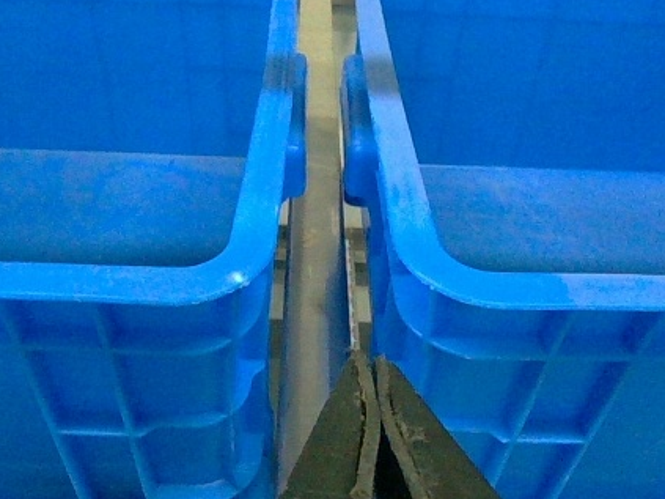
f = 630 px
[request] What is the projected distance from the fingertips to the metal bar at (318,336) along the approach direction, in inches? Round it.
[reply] Looks like 8 in.
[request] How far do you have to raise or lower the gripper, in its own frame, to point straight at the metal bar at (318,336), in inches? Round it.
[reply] Shift 6 in down.
